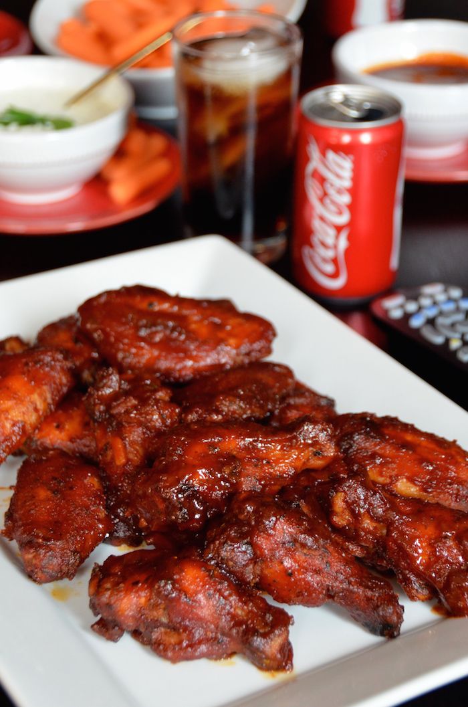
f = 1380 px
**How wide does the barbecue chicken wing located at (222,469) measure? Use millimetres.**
Around 35 millimetres, I'd say.

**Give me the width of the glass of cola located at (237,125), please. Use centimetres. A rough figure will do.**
7 centimetres or so.

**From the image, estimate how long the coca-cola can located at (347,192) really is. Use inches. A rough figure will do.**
Best guess, 4 inches.

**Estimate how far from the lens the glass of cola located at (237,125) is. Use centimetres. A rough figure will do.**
The depth is 76 centimetres.

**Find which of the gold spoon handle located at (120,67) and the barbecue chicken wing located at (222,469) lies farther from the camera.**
The gold spoon handle.

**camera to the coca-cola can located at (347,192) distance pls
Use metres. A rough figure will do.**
0.72 metres or so.

